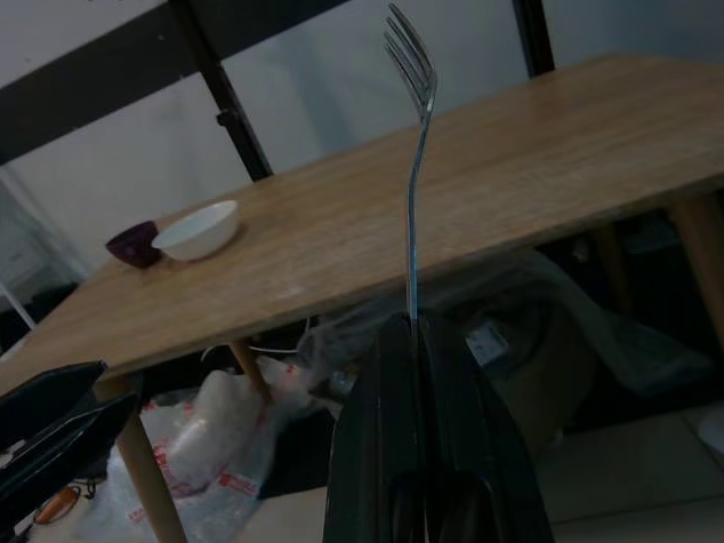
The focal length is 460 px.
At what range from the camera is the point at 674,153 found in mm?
442

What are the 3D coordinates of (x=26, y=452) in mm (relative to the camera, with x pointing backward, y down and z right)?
(-199, 77, -143)

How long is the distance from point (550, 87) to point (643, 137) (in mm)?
392

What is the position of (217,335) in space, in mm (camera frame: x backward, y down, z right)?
(-499, 69, -155)

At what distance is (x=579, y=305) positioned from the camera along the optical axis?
2.680 ft

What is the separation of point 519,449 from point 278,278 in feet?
1.62

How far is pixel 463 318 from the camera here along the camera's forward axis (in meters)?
0.77

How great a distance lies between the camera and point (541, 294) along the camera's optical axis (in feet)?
2.57

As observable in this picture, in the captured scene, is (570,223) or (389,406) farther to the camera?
(570,223)

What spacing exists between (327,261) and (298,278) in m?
0.04

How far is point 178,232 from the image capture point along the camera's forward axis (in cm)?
78.6

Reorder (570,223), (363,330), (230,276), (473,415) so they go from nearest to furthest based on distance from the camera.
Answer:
(473,415) → (570,223) → (230,276) → (363,330)

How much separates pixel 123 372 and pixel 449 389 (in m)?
0.54

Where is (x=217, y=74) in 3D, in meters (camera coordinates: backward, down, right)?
(-1.200, -0.511, -0.376)

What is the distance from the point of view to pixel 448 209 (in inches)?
20.56

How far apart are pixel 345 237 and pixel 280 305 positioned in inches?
5.21

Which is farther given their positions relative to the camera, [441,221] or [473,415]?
[441,221]

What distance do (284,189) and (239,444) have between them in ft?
1.93

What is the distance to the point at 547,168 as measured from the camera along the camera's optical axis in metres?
0.52

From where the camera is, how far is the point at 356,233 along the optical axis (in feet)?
1.87

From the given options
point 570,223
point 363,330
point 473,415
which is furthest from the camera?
point 363,330

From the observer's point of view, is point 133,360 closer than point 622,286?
Yes

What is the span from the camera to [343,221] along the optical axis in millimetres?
631
